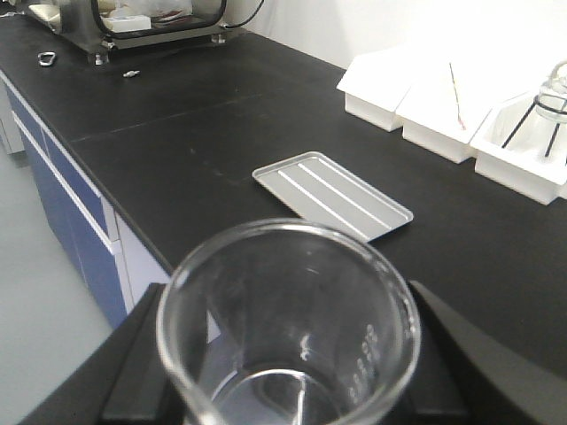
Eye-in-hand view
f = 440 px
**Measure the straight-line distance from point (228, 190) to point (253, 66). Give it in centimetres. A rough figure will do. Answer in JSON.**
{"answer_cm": 62}

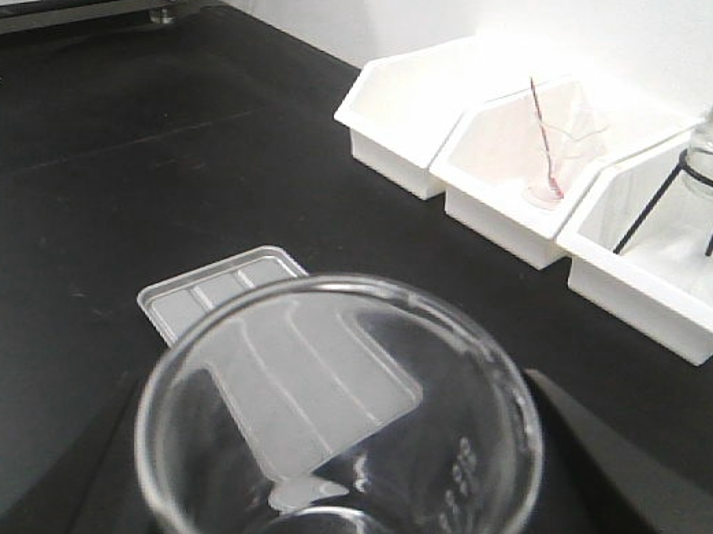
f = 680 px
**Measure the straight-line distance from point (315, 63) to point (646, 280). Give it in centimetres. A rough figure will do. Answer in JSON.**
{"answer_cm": 70}

